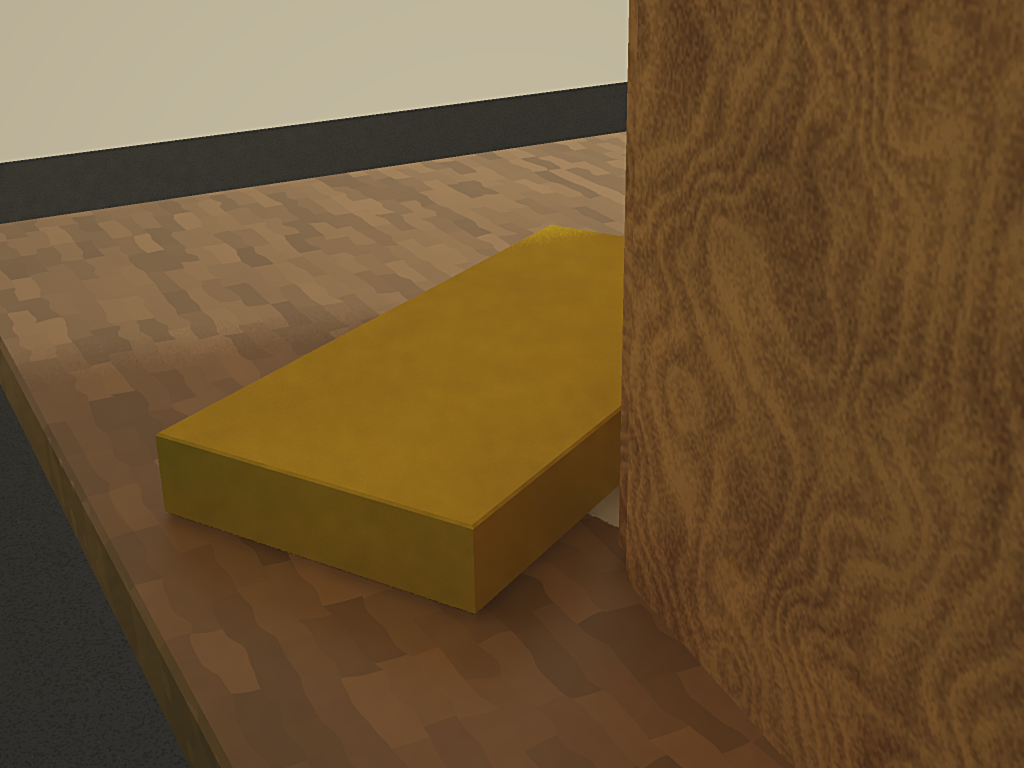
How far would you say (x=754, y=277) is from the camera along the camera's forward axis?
30.5 cm

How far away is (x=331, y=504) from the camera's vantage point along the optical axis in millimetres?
399

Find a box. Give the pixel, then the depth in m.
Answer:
(429, 428), 0.430 m

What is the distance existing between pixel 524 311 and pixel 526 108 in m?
4.788

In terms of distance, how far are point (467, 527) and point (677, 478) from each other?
59mm

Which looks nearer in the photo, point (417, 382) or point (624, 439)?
point (624, 439)

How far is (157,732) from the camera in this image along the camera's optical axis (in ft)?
5.966

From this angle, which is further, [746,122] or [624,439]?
[624,439]

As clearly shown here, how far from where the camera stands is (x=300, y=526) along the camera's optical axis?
16.14 inches

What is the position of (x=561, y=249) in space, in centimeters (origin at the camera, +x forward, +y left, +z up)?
(59.1, -2.1, 5.8)

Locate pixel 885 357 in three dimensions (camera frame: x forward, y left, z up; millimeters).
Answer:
(264, -72, 5)

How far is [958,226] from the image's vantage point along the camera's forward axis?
23.7 centimetres

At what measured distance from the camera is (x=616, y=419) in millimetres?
441

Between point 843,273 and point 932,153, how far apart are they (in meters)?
0.037

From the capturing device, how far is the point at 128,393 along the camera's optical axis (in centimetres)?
53.0

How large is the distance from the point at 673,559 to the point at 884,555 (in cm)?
10.0

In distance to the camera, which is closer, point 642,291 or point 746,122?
point 746,122

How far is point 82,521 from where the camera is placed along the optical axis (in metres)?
0.461
